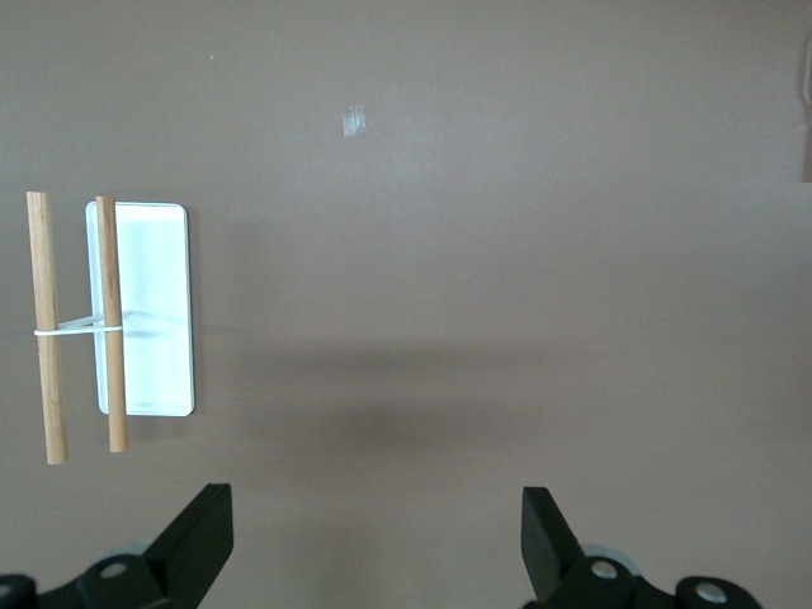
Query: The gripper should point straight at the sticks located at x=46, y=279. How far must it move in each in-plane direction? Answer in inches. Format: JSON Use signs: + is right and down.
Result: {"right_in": -11.9, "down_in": -2.6}
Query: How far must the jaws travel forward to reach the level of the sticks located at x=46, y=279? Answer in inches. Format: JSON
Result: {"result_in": 10.2}
